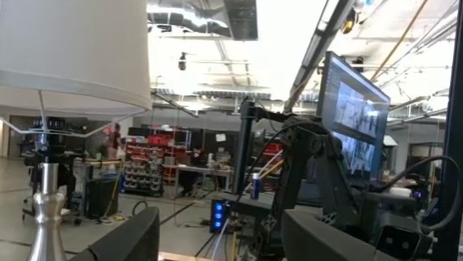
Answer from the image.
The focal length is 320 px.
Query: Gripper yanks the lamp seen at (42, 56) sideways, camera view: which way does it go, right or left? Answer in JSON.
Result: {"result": "right"}
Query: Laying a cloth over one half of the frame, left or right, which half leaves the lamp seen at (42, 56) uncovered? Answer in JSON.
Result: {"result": "right"}
